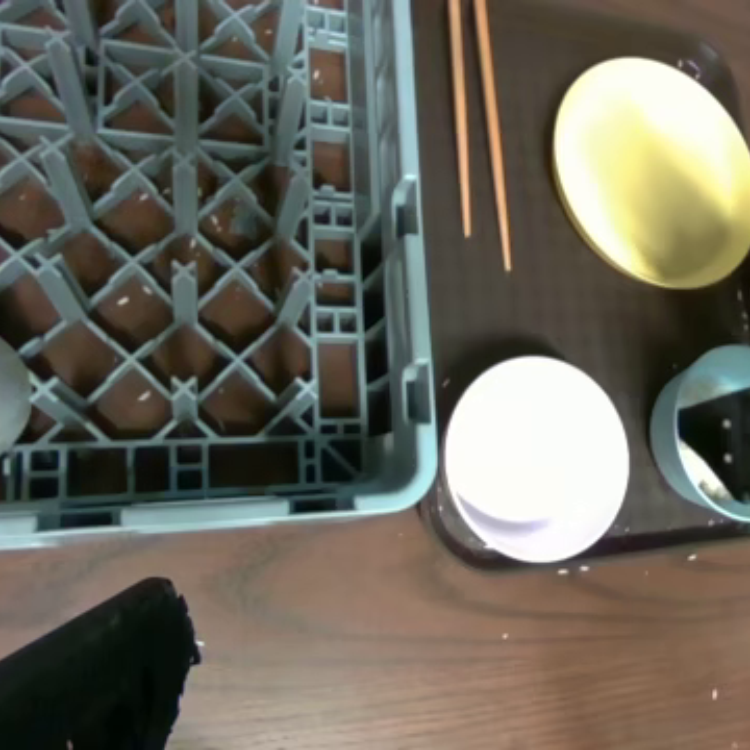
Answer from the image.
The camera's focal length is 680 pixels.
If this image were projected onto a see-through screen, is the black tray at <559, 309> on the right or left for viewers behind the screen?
left
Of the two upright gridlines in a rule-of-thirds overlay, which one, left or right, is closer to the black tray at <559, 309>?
right
